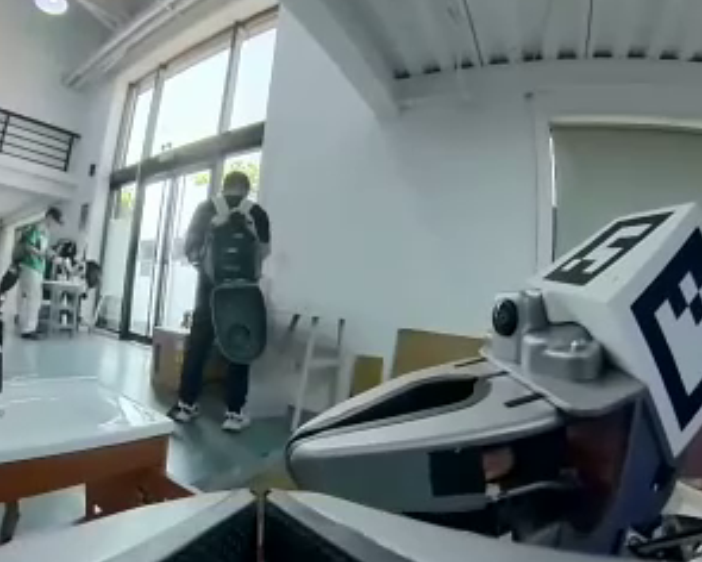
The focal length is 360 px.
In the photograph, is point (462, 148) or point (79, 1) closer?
point (462, 148)

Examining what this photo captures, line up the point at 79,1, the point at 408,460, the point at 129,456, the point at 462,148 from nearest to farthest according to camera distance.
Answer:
the point at 408,460 < the point at 129,456 < the point at 462,148 < the point at 79,1

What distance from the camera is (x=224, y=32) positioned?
422.6cm

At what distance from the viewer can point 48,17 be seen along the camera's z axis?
402.2cm

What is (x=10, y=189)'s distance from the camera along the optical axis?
164.88 inches

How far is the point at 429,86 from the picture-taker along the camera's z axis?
2.66 m

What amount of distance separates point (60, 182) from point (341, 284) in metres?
5.43

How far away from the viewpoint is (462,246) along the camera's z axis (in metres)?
2.55

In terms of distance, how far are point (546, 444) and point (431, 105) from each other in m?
2.99

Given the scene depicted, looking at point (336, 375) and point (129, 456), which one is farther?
point (336, 375)

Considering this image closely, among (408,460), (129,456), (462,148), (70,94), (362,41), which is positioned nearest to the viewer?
(408,460)

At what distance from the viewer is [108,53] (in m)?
4.42

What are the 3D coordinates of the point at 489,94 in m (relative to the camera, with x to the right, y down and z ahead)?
(1.032, -1.335, 2.520)

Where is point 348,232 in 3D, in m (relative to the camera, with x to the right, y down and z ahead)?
(-0.012, -0.386, 2.884)

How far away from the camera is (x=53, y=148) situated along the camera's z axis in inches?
184.70

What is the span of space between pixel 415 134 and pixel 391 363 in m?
1.72

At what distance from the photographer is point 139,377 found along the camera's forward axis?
102.37 inches

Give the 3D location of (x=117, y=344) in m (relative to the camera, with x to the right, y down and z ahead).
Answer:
(-2.782, 0.744, 3.692)

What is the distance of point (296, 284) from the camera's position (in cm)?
301.0

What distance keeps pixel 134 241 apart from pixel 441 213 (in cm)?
394.4

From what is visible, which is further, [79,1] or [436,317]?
[79,1]

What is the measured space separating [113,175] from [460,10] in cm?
516.0

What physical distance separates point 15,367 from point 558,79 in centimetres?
456.8
